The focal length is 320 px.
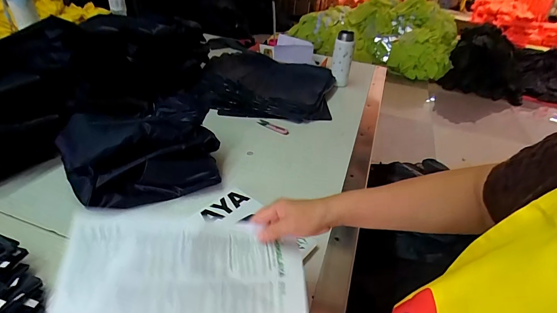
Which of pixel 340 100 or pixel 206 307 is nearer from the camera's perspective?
pixel 206 307

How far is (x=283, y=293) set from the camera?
0.404m

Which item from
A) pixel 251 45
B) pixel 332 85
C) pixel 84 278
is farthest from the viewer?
pixel 251 45

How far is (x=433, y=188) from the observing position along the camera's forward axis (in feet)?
1.321

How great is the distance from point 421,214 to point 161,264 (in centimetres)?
32.6

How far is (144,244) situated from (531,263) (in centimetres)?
35.8

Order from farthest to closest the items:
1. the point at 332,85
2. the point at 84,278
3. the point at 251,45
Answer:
the point at 251,45
the point at 332,85
the point at 84,278

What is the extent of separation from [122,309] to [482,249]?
351 mm

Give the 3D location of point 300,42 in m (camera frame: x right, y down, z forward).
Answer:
(0.080, -0.412, 1.145)

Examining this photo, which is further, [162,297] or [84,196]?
[84,196]

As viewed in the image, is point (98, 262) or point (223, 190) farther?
point (223, 190)

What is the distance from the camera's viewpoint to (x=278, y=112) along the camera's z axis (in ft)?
2.987

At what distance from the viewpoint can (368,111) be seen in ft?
3.305

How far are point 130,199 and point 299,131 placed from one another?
47.1 cm

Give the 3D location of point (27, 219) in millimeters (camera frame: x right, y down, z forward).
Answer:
(-444, 112, 560)

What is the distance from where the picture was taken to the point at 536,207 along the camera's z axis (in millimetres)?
216

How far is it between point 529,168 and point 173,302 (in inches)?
15.00

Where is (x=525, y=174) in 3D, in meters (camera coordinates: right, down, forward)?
(0.224, 0.016, 0.287)

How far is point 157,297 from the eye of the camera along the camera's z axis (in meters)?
0.351

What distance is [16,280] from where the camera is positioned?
420 mm

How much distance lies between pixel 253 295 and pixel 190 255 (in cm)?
9.1

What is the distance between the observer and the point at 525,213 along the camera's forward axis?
22.1cm

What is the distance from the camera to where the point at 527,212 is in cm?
22.0
